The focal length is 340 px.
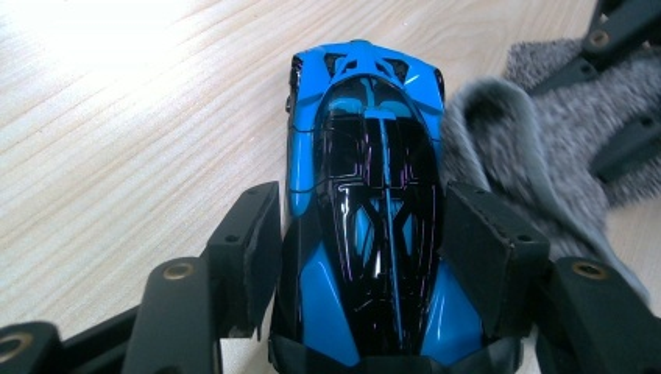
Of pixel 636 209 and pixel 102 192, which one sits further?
pixel 636 209

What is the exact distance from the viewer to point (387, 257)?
0.089m

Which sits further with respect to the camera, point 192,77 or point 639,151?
point 192,77

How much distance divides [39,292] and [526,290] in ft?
0.486

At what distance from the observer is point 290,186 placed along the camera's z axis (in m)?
0.101

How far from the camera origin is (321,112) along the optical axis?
0.381ft

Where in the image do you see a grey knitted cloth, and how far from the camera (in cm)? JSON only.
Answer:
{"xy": [515, 147], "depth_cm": 10.8}

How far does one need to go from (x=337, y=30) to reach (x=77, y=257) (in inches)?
6.49

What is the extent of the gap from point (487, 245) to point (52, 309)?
13.7 centimetres

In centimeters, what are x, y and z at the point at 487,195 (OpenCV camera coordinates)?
(3.9, 0.2, 8.4)

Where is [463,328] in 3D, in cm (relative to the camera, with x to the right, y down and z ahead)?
(3.3, 3.5, 8.5)

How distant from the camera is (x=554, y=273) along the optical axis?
6.4 centimetres

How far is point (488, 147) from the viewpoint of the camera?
101 mm

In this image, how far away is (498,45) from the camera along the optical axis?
20.1cm

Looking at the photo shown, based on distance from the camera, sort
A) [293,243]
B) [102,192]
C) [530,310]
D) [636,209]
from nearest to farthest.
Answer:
1. [530,310]
2. [293,243]
3. [102,192]
4. [636,209]

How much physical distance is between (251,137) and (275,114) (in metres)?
0.017

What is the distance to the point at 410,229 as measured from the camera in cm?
9.3

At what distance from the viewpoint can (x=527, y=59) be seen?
0.146 metres
